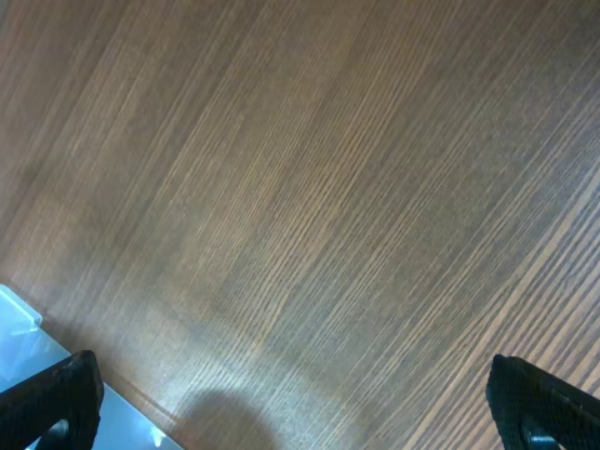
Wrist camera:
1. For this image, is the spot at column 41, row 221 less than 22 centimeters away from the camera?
Nope
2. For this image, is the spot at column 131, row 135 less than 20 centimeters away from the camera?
Nope
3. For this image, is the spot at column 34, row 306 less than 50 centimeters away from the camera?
Yep
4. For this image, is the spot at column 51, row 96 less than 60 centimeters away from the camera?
Yep
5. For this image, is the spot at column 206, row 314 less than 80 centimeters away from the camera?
Yep
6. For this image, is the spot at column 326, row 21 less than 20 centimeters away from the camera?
Nope
